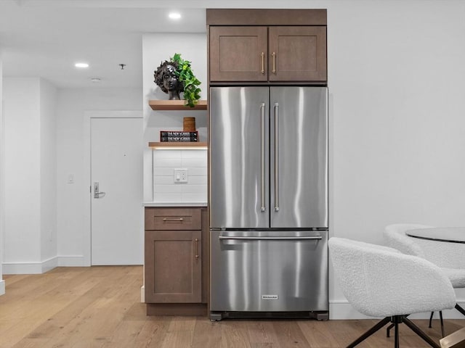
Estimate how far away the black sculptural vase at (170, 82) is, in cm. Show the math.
Edge pixels: (166, 60), (177, 99)
Physical size ≈ 32.9 cm
Apparent size = sqrt((177 - 166)^2 + (99 - 60)^2) = 41 px
Focal length ≈ 500 px
Depth = focal length * physical size / apparent size = 500 * 32.9 / 41 = 401.2 cm
